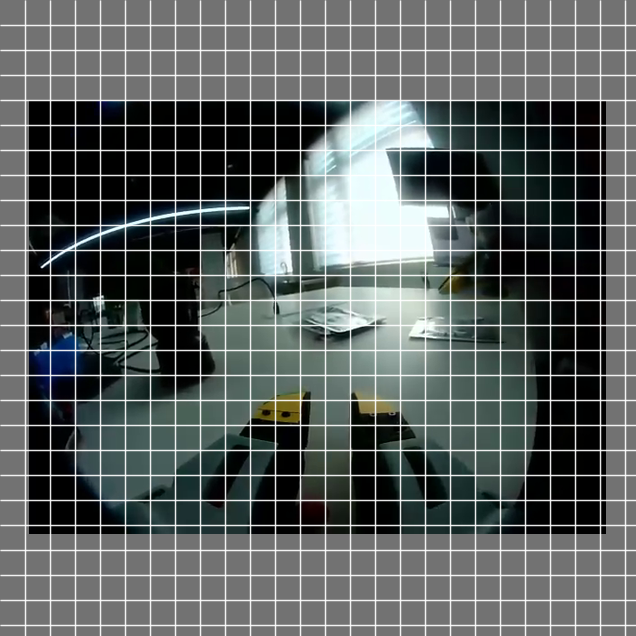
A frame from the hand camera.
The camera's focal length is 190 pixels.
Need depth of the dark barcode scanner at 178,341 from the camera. Looks like 192mm.
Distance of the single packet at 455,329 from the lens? Close to 291mm.
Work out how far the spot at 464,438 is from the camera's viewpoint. The spot at 464,438 sits about 84mm away.
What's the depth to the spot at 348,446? About 111mm from the camera.
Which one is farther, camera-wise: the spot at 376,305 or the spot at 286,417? the spot at 376,305
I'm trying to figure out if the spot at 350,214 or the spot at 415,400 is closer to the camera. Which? the spot at 415,400
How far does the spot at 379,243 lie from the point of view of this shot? The camera is 1599mm from the spot at 379,243.
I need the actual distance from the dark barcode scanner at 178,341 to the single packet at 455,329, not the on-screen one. Just about 444mm.
